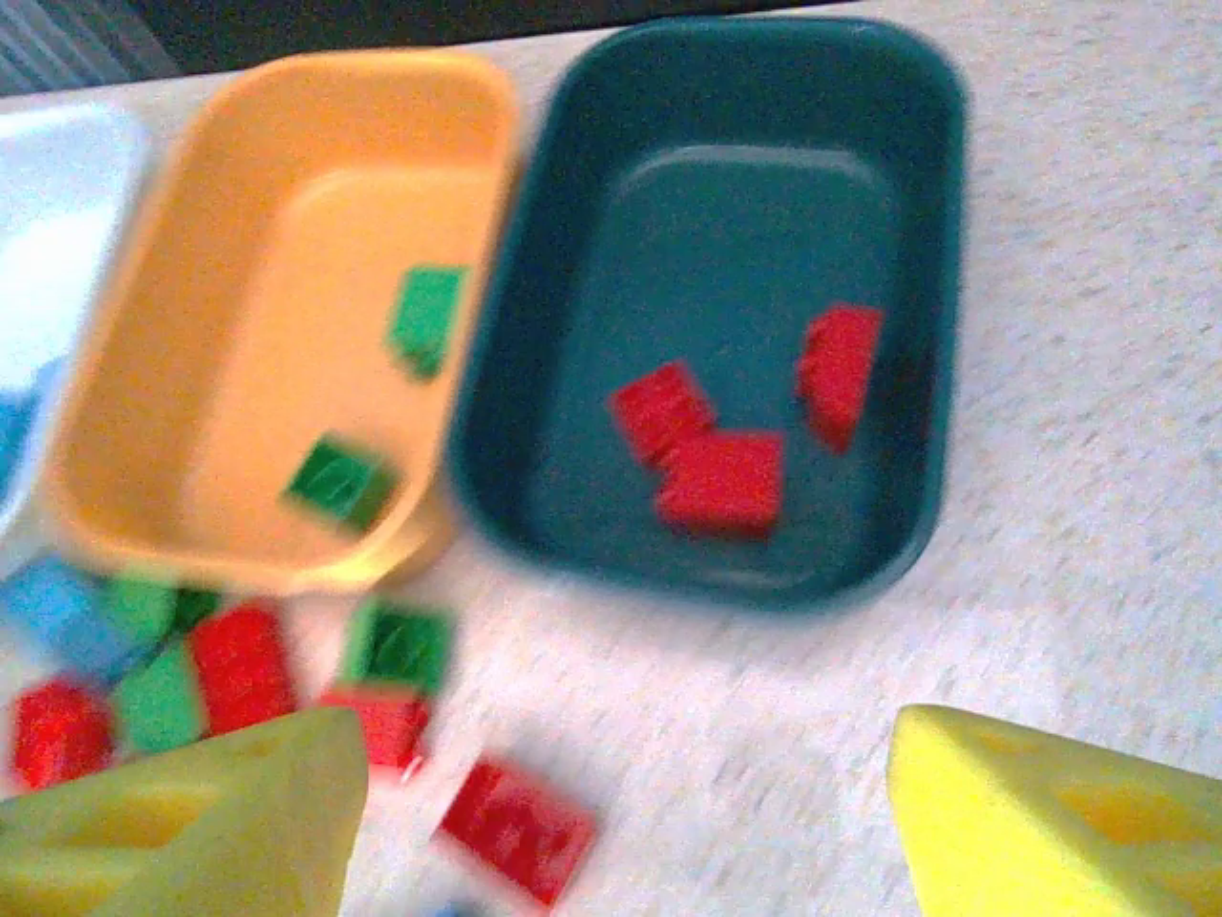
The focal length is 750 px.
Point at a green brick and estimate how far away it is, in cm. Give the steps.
Position in the image: (417, 339)
Opposite edges: (411, 365), (437, 265)
Span in the image = √((437 − 411)² + (365 − 265)²) = 103 px
Physical span ≈ 4.5 cm
Distance from the camera = focal length × physical span / span in the image = 750 × 4.5 / 103 = 32.8 cm
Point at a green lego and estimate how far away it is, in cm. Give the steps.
Position in the image: (396, 640)
Opposite edges: (349, 637), (447, 657)
Span in the image = √((447 − 349)² + (657 − 637)²) = 100 px
Physical span ≈ 3.7 cm
Distance from the camera = focal length × physical span / span in the image = 750 × 3.7 / 100 = 27.8 cm
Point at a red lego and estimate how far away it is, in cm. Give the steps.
Position in the image: (506, 816)
Opposite edges: (458, 791), (578, 866)
Span in the image = √((578 − 458)² + (866 − 791)²) = 142 px
Physical span ≈ 4.8 cm
Distance from the camera = focal length × physical span / span in the image = 750 × 4.8 / 142 = 25.4 cm
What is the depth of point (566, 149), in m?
0.32
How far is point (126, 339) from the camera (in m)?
0.32
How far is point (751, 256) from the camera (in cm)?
33.8
